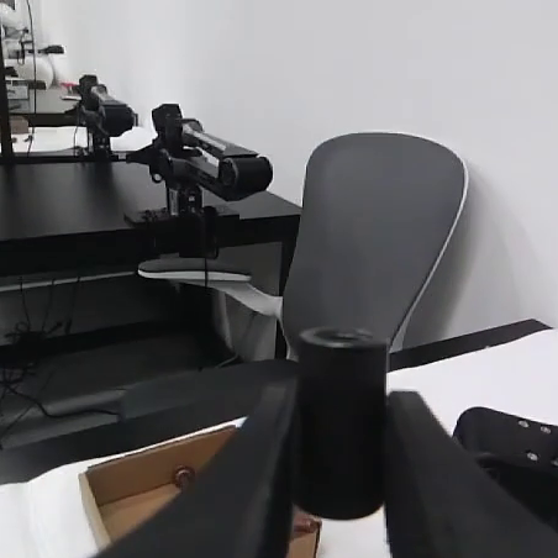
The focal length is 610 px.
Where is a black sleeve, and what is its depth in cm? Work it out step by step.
Position in the image: (341, 370)
Endpoints: (339, 519), (341, 329)
Span in the image = √((341 - 339)² + (519 - 329)²) = 190 px
Real span ≈ 3.4 cm
Depth = focal length · real span / span in the image = 610 · 3.4 / 190 = 10.9 cm
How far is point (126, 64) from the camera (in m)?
2.42
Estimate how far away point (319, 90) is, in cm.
141.3
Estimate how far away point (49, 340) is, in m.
2.12
